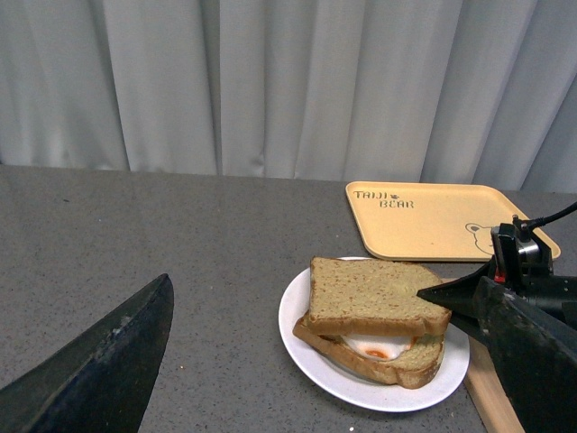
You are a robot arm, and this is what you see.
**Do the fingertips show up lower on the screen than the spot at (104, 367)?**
No.

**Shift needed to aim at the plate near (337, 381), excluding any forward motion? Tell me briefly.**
Needs 1.4 inches right and 9.0 inches down to point at the plate near (337, 381).

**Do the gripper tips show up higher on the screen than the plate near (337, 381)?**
Yes.

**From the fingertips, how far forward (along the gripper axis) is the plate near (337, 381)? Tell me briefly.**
5.3 inches in the pointing direction.

